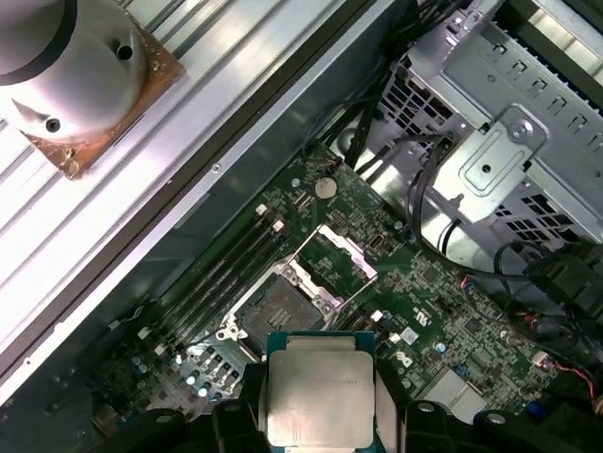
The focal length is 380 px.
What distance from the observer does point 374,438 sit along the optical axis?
148 millimetres

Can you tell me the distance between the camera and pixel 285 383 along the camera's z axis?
0.149 metres

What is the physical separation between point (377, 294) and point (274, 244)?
0.337 ft

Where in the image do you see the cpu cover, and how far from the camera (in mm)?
(342, 253), 341 mm

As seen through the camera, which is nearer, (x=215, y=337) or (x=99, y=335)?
(x=99, y=335)

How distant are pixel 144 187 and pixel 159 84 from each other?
0.329 ft

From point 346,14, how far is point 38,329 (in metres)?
0.229

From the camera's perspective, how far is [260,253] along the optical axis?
13.32 inches

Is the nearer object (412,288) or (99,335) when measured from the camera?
(99,335)

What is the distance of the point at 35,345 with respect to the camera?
0.616 feet

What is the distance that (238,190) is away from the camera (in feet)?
0.934

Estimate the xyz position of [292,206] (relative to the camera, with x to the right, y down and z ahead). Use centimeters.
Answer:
(-0.8, -1.8, 34.4)

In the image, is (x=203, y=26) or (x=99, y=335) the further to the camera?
(x=203, y=26)

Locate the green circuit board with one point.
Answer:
[443,312]

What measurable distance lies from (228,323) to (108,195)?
17.4 centimetres

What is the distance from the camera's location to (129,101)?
13.86 inches

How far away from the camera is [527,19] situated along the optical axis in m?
0.255

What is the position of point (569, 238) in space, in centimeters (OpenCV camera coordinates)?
(20.5, 0.9, 28.6)

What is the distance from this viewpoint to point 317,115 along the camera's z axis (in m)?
0.302
